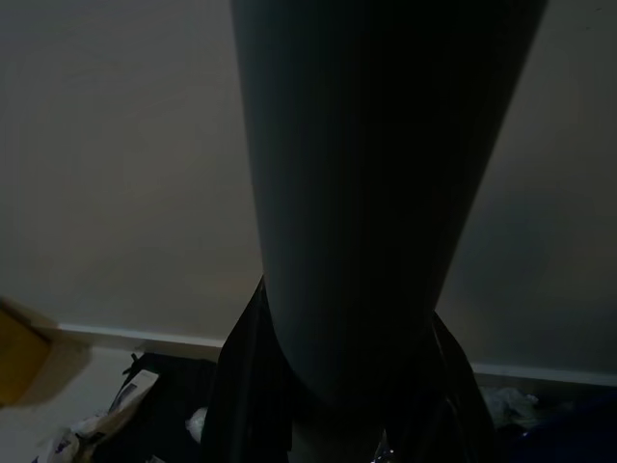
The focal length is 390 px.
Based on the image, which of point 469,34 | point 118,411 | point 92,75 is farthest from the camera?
point 118,411

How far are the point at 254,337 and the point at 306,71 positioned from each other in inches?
1.68

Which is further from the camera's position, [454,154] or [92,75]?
[92,75]

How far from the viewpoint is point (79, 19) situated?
22.7 cm

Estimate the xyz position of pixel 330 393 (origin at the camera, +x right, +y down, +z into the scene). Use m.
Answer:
(0.003, 0.028, 0.067)

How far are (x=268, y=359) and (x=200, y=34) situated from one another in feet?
0.701

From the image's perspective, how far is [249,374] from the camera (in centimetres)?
6.0

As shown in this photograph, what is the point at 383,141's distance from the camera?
48 millimetres

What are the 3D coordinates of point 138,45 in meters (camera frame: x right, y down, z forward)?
(-0.108, -0.113, 0.232)

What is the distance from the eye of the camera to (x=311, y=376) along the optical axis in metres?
0.066

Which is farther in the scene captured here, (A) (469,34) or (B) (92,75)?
(B) (92,75)

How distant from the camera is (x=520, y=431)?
0.394m

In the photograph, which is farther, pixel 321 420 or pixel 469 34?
pixel 321 420

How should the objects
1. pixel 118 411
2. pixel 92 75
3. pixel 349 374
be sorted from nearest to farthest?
pixel 349 374, pixel 92 75, pixel 118 411

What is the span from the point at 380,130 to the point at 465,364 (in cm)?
4.5

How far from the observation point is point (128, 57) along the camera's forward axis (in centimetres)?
23.9

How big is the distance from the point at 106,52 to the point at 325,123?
254 mm

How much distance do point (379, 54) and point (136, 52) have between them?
24.4 cm

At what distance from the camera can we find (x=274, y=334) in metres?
0.067

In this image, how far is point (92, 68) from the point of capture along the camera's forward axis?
9.79 inches

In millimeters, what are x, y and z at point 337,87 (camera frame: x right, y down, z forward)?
(3, -17, 44)

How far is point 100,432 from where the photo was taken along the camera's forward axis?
1.517 ft
